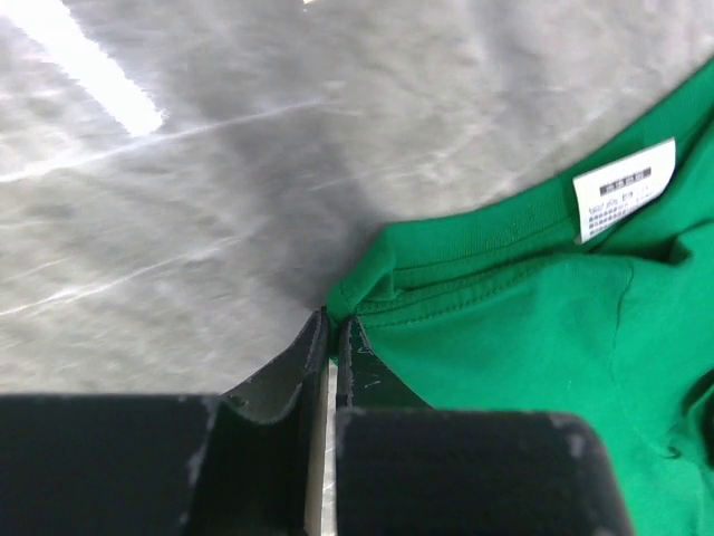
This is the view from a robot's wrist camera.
> Actual length of the label, please. Use a full sentence.
Based on the photo, the length of the label is estimated at 3.5 cm.
> The label — depth? Tell me briefly.
The label sits 14.6 cm from the camera.
> how far away is the green t-shirt from the camera in this shot
Tell me briefly.
The depth of the green t-shirt is 16.3 cm.
> Distance between the label at (620, 187) and the green t-shirt at (486, 307) please
Use a full sentence.
Measured point to point, the label at (620, 187) and the green t-shirt at (486, 307) are 6.1 cm apart.
